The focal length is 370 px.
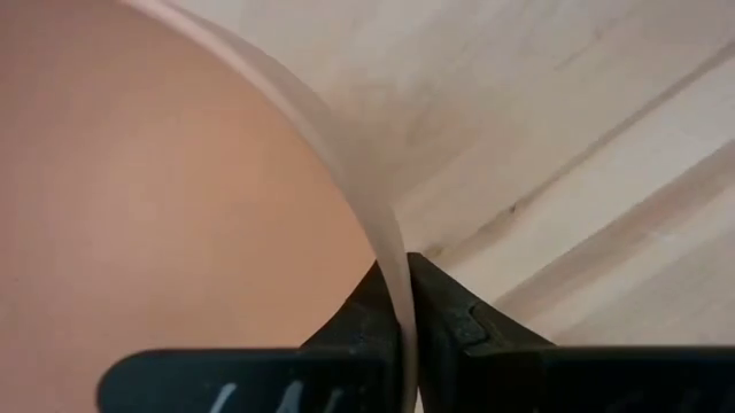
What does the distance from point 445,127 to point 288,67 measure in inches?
3.84

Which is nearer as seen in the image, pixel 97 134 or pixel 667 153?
pixel 97 134

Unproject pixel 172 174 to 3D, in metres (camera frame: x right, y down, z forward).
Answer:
(-0.068, -0.012, 0.127)

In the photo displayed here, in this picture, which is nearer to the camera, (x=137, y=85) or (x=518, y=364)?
(x=518, y=364)

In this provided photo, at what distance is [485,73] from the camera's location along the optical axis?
20.8 centimetres

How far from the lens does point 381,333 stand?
0.206ft

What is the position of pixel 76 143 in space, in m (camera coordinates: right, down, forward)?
(-0.098, -0.022, 0.122)

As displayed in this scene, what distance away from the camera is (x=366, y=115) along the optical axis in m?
0.219

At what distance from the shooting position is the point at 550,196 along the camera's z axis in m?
0.225

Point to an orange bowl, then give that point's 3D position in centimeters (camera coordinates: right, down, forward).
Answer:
(161, 207), at (-7.5, -0.1, 13.3)

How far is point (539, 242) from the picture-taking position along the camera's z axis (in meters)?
0.234

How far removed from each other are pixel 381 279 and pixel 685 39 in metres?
0.225

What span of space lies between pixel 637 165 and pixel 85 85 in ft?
0.871

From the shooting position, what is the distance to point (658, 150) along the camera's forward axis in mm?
213

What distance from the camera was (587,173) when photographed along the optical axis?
0.721 ft

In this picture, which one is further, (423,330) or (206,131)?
(206,131)

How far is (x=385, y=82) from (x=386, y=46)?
19 mm

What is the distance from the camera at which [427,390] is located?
79 mm
